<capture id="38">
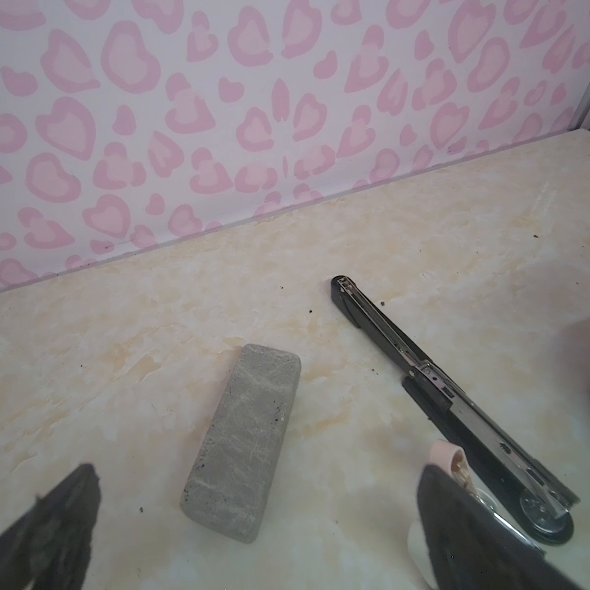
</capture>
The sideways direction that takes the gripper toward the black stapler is right.
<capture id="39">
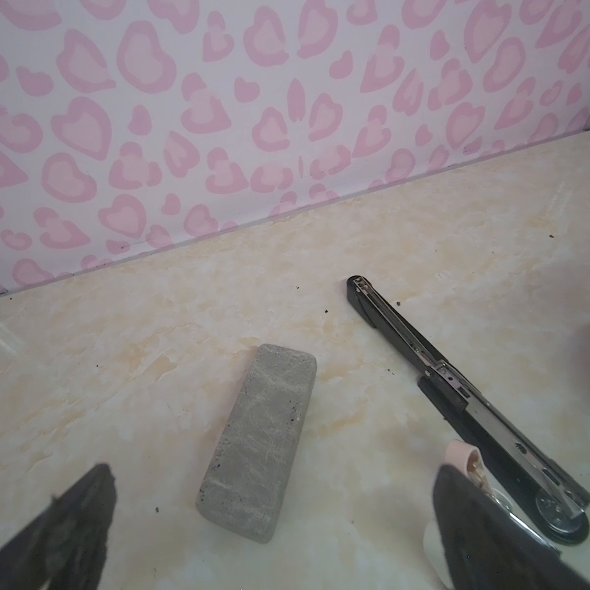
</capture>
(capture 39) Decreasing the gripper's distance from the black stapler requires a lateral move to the right.
